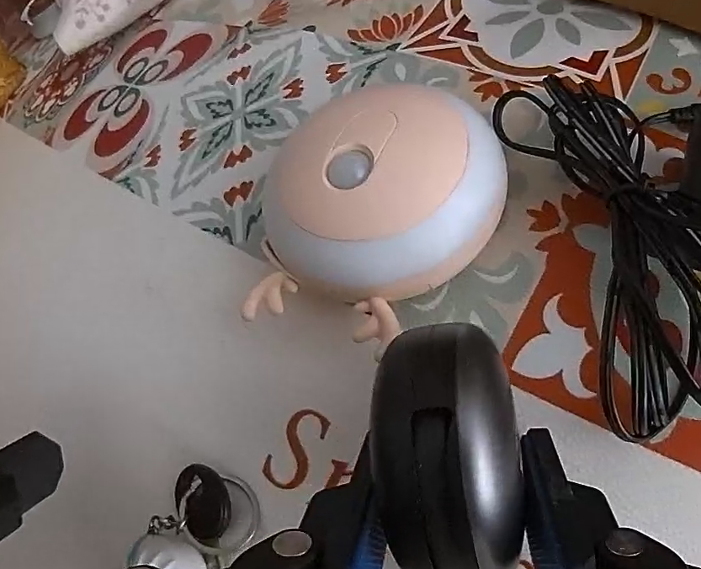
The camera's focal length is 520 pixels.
- camera range to the spot at (x=432, y=539): 3.2 inches
- the spot at (x=237, y=487) distance from lens: 5.5 inches
- proximity winner the spot at (x=74, y=439) vs the spot at (x=582, y=152): the spot at (x=582, y=152)
- the spot at (x=294, y=118) z distance from camera: 7.8 inches
- distance camera to the spot at (x=405, y=226): 5.0 inches
- point-to-point distance the spot at (x=294, y=118)–the spot at (x=582, y=152): 4.5 inches
- depth to the spot at (x=399, y=507): 3.3 inches
